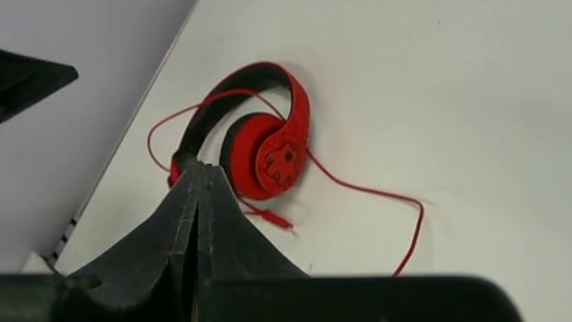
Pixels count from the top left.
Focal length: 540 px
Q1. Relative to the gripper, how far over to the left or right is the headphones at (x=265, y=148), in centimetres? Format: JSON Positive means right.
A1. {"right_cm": 4.5}

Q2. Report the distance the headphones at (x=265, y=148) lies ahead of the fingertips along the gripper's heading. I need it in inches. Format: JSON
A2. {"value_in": 8.4}

